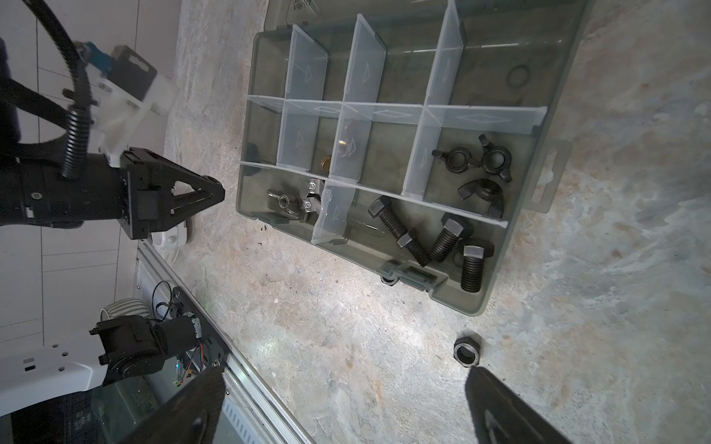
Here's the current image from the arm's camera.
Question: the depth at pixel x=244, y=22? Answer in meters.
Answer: 0.368 meters

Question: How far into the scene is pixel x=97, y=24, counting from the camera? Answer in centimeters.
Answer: 43.3 centimeters

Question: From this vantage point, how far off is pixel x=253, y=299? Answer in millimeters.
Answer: 400 millimeters

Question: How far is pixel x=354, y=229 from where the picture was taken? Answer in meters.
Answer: 0.287 meters

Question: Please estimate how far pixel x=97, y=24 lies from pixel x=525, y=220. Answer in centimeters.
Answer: 70.3 centimeters

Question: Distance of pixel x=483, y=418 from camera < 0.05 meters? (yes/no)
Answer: no

